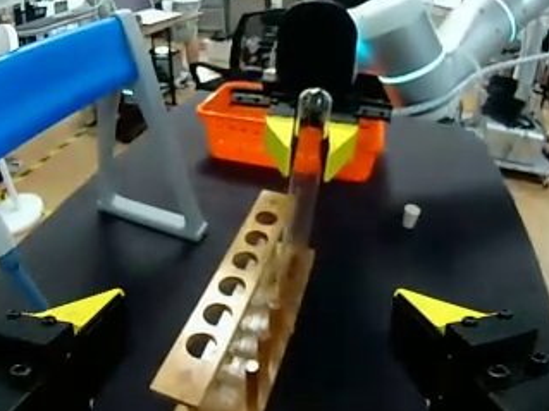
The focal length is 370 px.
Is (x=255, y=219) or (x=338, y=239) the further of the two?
(x=338, y=239)

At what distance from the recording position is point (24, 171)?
6.331ft

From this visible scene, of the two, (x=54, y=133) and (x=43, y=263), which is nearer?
(x=43, y=263)

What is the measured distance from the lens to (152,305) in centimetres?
36.6

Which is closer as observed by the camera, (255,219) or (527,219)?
(255,219)

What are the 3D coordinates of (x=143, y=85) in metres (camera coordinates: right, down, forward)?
(-0.133, -0.120, 0.340)

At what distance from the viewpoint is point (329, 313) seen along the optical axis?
0.368 metres

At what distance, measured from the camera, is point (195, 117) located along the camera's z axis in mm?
734

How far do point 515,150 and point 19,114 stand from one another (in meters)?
2.390

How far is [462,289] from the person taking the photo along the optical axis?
390mm

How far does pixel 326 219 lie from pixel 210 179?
0.188 metres

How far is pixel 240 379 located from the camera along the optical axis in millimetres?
292

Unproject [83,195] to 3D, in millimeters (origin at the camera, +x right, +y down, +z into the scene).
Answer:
(-292, -10, 508)

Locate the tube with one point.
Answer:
(305, 183)

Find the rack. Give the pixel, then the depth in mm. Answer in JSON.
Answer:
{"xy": [236, 317], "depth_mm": 263}

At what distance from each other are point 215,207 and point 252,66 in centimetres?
158.9

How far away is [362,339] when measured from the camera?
1.123 ft

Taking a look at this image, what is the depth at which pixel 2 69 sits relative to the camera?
0.196 m

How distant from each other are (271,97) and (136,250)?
261 mm
